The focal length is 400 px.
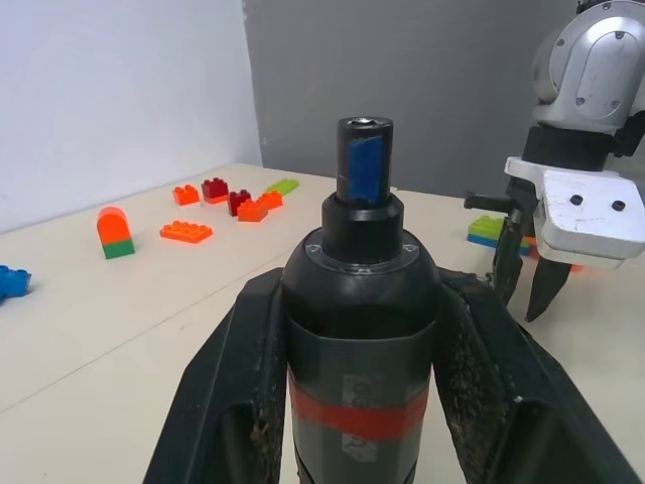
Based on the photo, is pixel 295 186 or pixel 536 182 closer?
pixel 536 182

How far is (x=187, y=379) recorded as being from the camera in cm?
6.4

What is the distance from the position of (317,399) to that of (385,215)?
0.040 metres

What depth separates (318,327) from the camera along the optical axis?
2.96 inches

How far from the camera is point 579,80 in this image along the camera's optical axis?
0.226 metres

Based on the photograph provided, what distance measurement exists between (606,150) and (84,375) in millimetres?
406

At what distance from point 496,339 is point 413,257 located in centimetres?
2.1

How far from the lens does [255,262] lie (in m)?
0.475

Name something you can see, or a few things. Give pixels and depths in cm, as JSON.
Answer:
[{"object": "electric screwdriver", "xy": [361, 272], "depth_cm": 7.5}]

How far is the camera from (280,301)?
82 mm

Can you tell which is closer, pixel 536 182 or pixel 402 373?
pixel 402 373

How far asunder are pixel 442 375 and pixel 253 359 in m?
0.041

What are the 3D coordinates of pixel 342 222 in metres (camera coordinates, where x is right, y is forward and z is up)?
(0.003, 0.075, 0.004)

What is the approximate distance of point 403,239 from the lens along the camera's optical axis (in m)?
0.083

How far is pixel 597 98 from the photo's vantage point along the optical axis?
226 millimetres

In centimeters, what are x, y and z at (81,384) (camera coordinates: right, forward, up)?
(-19.1, 31.1, -11.0)

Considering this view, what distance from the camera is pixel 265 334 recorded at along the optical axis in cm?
7.0

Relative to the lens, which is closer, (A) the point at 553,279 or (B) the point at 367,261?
(B) the point at 367,261
